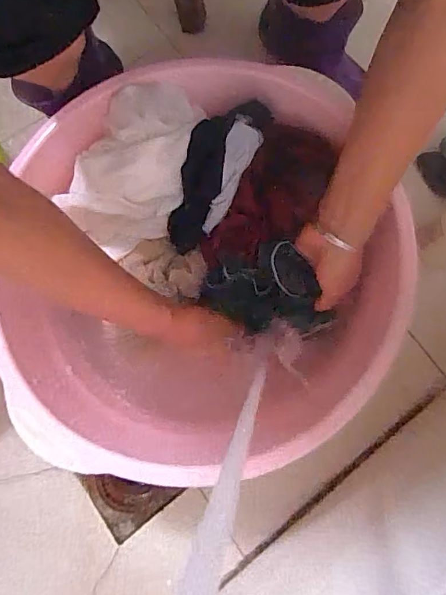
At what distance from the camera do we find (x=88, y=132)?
0.471 meters

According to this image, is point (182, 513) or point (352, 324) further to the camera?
point (182, 513)

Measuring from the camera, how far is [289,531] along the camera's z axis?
0.528 m

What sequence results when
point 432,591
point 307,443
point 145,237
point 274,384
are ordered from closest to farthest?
1. point 432,591
2. point 307,443
3. point 274,384
4. point 145,237

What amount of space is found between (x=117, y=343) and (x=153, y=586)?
25.6 centimetres

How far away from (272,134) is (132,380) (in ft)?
0.968

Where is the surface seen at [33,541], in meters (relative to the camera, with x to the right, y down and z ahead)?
(-0.201, 0.257, 0.576)

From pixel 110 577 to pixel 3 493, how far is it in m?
0.150

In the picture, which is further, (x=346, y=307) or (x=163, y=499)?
(x=163, y=499)

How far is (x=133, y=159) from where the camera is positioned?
0.422 meters

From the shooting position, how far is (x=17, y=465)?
1.911ft

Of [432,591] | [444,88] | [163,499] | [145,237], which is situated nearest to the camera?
[432,591]

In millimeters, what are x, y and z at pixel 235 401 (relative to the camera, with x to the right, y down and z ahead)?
(16, 101, 483)

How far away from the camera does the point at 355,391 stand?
39.6cm

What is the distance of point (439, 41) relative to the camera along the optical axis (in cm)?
28.2

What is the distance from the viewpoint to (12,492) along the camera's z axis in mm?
582

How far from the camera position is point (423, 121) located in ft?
1.058

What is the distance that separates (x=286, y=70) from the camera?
1.416 ft

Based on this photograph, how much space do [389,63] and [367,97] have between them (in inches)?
1.28

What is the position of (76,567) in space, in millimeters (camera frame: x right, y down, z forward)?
(-152, 281, 565)

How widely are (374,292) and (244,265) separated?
15.2cm

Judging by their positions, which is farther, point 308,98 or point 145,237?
point 145,237

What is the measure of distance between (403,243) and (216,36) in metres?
0.579
